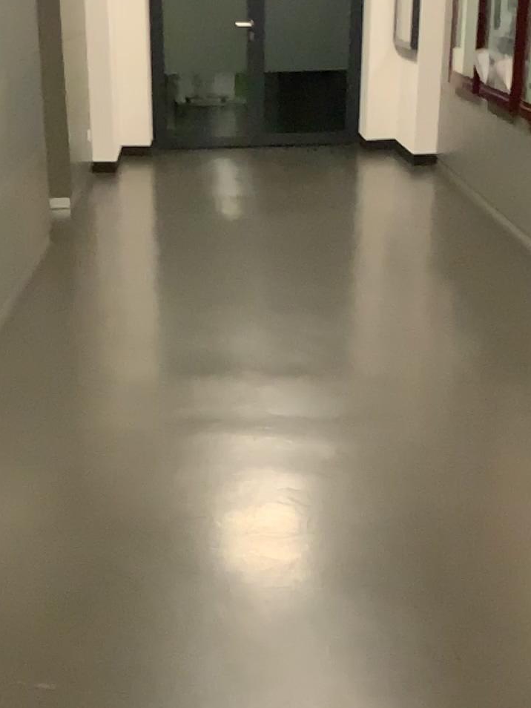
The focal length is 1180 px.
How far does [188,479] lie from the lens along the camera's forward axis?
3674mm

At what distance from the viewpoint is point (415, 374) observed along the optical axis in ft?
15.2

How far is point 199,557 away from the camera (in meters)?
3.18

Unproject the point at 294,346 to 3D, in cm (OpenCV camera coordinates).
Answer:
(12, -3, 499)

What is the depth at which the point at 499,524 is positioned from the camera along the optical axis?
338cm

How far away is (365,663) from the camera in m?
2.69

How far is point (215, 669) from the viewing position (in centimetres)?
266

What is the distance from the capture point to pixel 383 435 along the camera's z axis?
4037 mm

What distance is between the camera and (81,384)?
4.52m

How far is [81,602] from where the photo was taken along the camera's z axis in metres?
2.94
